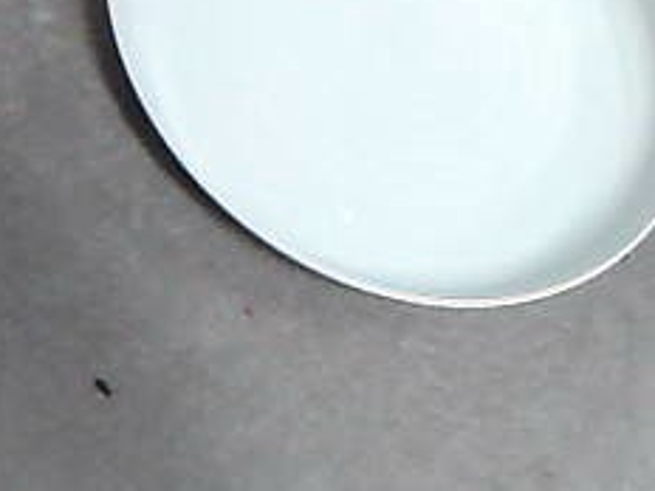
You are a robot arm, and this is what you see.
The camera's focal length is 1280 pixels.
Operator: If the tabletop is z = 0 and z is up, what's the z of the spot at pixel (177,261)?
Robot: 0 centimetres.
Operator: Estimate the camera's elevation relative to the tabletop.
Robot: 33 centimetres.
